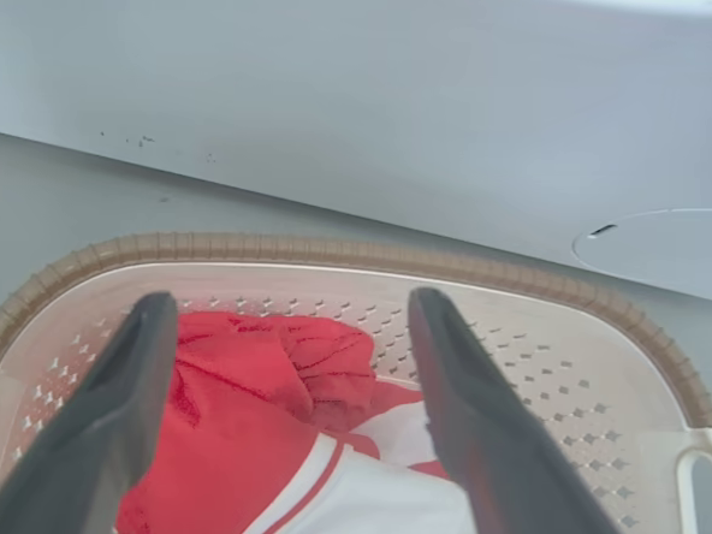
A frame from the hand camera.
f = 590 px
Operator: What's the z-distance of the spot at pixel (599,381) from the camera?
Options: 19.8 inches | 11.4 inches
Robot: 11.4 inches
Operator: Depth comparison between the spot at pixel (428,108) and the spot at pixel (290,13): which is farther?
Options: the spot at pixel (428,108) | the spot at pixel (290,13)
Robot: the spot at pixel (428,108)
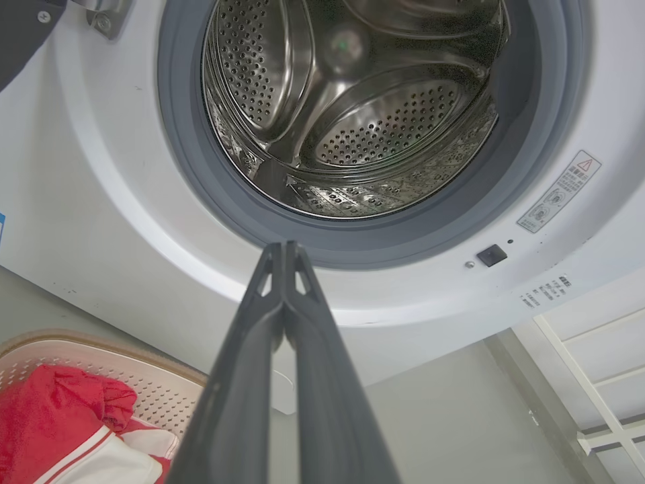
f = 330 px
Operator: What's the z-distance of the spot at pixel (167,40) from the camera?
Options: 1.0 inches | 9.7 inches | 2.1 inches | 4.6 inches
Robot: 9.7 inches
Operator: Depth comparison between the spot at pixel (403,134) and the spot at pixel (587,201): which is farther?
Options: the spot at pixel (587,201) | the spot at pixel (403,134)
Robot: the spot at pixel (403,134)
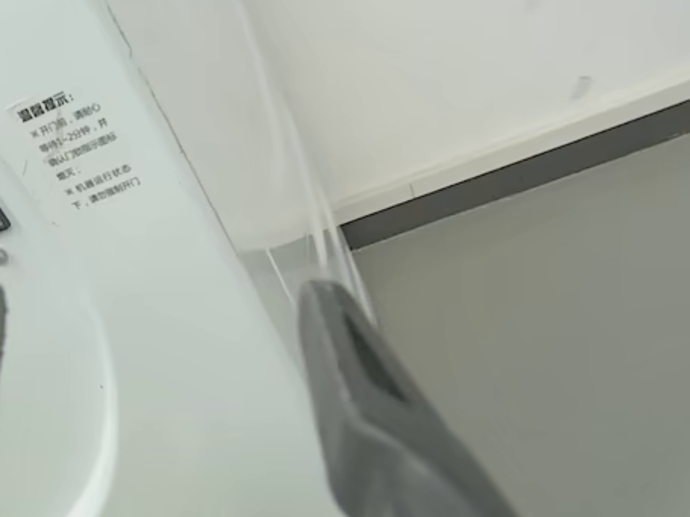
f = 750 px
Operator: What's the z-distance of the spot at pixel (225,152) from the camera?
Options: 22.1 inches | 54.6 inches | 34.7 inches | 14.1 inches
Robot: 14.1 inches
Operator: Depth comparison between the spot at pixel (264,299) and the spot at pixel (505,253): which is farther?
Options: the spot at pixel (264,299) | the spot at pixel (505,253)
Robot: the spot at pixel (505,253)
